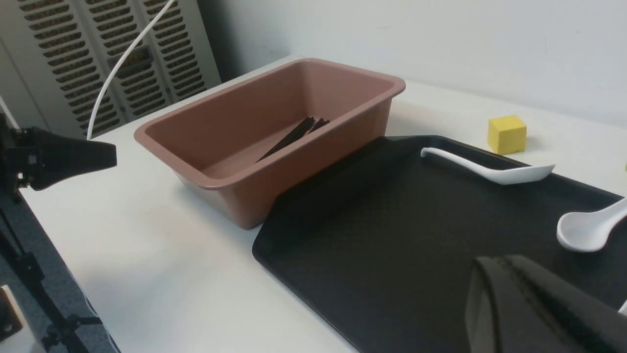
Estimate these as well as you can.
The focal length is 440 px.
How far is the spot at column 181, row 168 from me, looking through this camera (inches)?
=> 16.6
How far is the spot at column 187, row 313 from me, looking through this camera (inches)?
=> 15.8
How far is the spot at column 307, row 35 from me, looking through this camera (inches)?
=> 32.9
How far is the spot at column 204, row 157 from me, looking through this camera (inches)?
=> 22.0
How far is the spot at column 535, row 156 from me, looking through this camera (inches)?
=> 18.8
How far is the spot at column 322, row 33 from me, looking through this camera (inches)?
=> 31.5
